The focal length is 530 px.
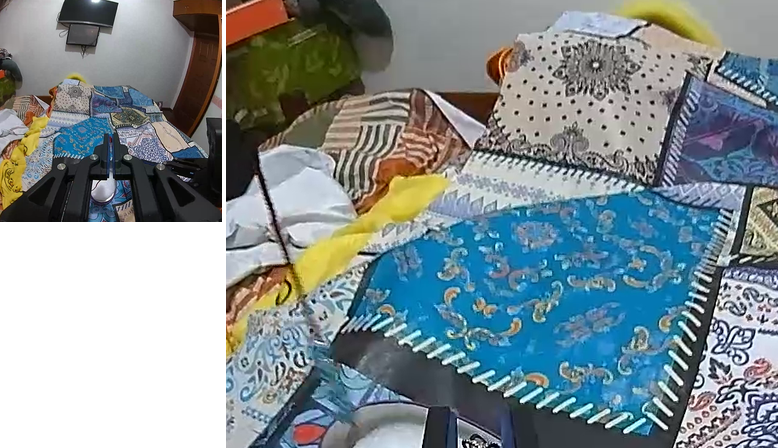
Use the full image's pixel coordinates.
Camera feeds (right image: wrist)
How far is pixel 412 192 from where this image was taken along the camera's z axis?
61.6 cm

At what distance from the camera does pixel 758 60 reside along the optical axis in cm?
73.7

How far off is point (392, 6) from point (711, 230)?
1.534m

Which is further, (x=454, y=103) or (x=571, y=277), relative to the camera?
(x=454, y=103)

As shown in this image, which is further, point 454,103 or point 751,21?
point 751,21

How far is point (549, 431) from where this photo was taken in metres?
0.258

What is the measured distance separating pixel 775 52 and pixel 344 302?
1366 millimetres

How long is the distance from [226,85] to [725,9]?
4.857 ft

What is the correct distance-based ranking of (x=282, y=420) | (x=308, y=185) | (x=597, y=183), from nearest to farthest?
(x=282, y=420), (x=597, y=183), (x=308, y=185)

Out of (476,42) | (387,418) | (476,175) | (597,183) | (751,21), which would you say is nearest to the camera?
(387,418)

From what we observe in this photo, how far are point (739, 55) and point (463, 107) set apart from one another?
21.24 inches

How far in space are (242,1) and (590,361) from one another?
1.527 m

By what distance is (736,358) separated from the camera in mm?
276

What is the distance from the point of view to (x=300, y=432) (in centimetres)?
26.4

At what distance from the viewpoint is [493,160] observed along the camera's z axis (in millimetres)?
630

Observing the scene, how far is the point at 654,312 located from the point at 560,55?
43.3cm

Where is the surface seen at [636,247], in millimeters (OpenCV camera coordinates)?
(97, 15, 370)

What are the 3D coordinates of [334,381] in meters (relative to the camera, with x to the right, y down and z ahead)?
(-0.097, 0.090, 0.283)

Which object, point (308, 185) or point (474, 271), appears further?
point (308, 185)

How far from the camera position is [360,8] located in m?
1.556

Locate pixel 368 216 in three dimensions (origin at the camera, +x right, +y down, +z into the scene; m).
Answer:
(-0.149, -0.011, 0.577)

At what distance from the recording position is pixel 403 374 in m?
0.289

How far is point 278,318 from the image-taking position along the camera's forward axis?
1.159ft
